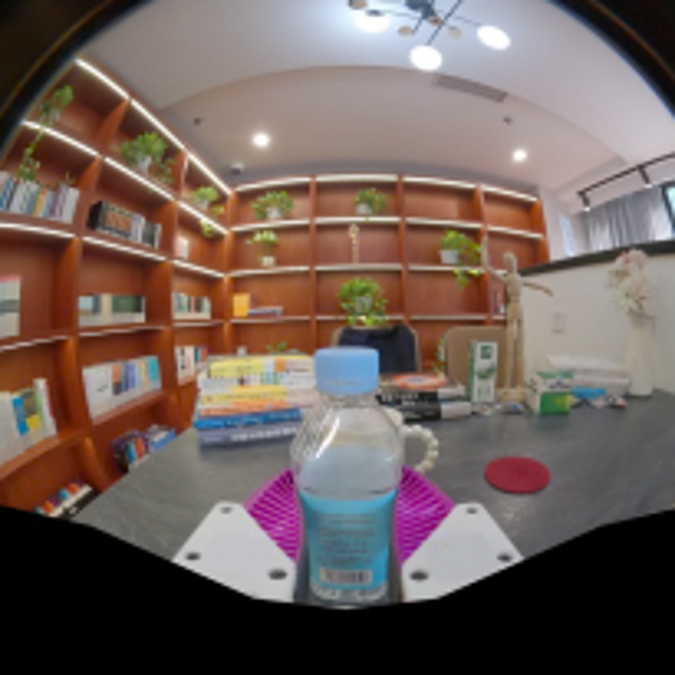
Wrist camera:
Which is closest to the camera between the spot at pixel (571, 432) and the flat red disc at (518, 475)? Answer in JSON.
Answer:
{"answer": "flat red disc at (518, 475)"}
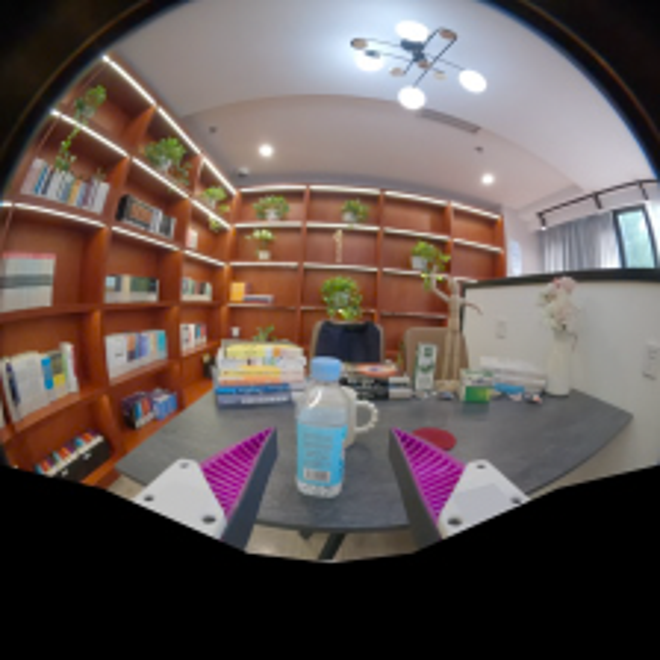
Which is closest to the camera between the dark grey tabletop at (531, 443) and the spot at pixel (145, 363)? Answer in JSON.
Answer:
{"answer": "dark grey tabletop at (531, 443)"}
